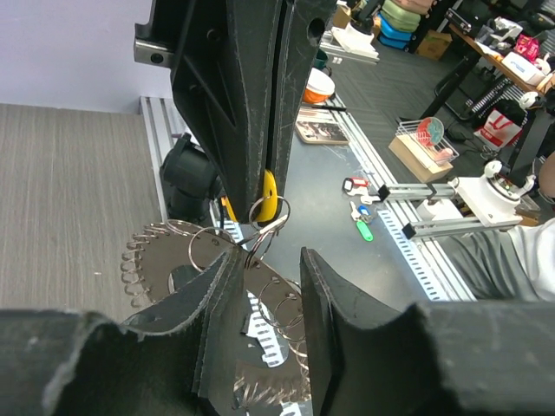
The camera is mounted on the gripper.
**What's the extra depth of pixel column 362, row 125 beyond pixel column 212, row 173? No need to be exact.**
Relative to the camera, pixel column 362, row 125 is deeper than pixel column 212, row 173 by 2260 mm.

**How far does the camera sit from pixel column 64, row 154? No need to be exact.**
Pixel column 64, row 154 is at a depth of 560 mm.

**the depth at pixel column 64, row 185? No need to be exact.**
The camera sees pixel column 64, row 185 at a depth of 523 mm.

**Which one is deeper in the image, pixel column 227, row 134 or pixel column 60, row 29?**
Between pixel column 60, row 29 and pixel column 227, row 134, the one lying at greater depth is pixel column 60, row 29.

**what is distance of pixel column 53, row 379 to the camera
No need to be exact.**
The camera's distance to pixel column 53, row 379 comes out to 30 mm.

